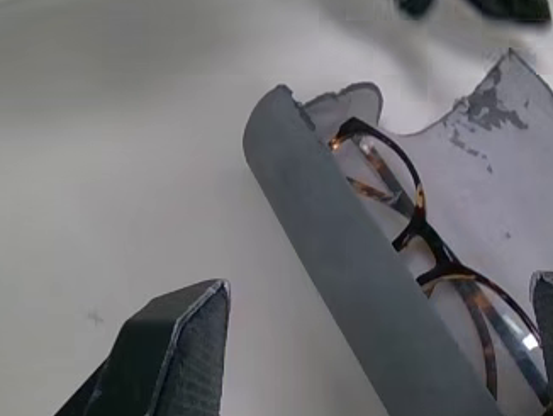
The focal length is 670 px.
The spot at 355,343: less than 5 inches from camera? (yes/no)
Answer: No.
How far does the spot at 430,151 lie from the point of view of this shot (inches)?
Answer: 10.6 inches.
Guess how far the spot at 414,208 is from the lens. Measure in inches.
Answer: 8.6 inches.
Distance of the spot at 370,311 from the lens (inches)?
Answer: 7.5 inches.
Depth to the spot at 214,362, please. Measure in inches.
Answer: 3.6 inches.
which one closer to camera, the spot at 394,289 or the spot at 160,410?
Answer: The spot at 160,410.
